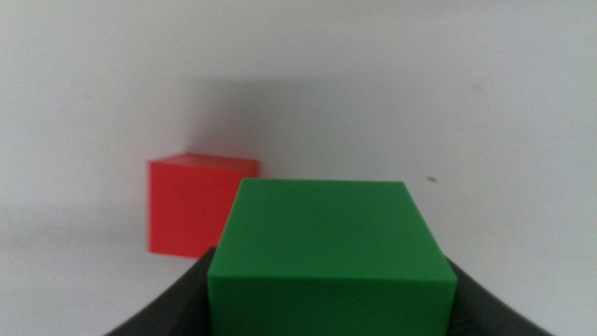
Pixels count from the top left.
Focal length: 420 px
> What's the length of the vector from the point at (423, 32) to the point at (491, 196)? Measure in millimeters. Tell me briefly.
Around 104 mm.
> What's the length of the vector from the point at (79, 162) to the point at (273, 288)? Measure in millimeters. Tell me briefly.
Around 231 mm.
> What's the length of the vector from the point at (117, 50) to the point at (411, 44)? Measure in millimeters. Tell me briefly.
Around 179 mm.
